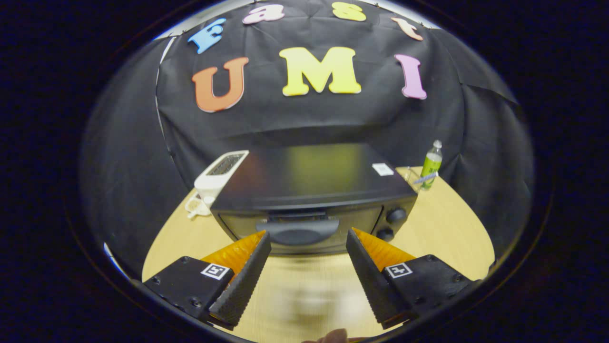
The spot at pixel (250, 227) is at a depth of 21 centimeters.
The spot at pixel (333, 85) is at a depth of 51 centimeters.
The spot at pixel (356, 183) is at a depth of 22 centimeters.
